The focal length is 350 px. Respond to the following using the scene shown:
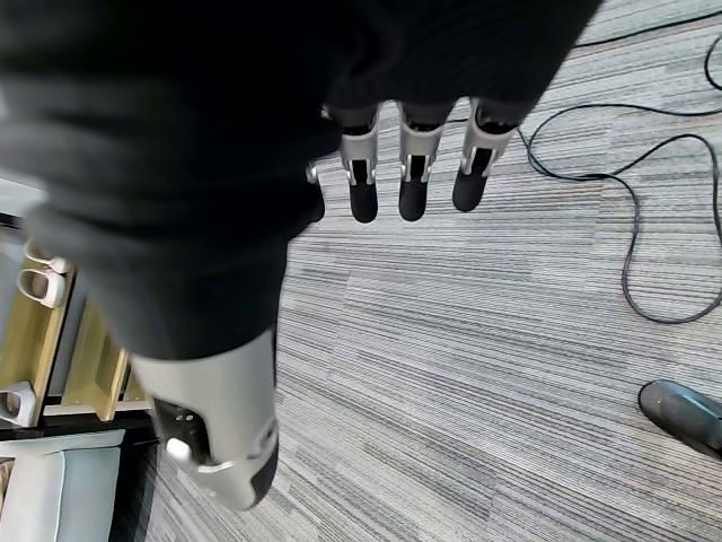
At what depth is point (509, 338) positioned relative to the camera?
619 mm

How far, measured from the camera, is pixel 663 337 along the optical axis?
0.49 metres

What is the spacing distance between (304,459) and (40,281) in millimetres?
864

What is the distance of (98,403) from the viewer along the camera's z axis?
3.509 feet

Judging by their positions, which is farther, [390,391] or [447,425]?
[390,391]

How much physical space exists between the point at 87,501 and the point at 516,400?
138.3cm

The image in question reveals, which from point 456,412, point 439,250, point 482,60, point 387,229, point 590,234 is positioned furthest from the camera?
point 387,229

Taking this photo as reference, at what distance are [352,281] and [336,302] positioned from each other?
69 mm

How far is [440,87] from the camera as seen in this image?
6.5 cm

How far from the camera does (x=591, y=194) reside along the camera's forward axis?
578 millimetres

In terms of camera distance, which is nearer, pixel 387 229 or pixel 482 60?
pixel 482 60

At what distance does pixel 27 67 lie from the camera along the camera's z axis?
0.04m

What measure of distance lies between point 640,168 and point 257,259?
70.0 cm

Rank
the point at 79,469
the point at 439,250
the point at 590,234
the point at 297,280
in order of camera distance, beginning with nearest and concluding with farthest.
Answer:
the point at 590,234, the point at 439,250, the point at 297,280, the point at 79,469

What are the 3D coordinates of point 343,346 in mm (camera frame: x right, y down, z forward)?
(-6, 139, 861)

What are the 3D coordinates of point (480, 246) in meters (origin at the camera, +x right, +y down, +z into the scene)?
(0.259, -0.083, 0.683)

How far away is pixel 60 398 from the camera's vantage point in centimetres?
110.0

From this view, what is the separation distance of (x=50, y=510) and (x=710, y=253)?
1.71 meters

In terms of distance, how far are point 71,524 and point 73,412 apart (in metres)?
0.41

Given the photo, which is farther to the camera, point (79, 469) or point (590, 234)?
point (79, 469)

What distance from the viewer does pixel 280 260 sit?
0.06 meters

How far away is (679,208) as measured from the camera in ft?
1.65

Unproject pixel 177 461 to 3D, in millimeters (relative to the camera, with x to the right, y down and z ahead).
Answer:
(-33, 33, 68)
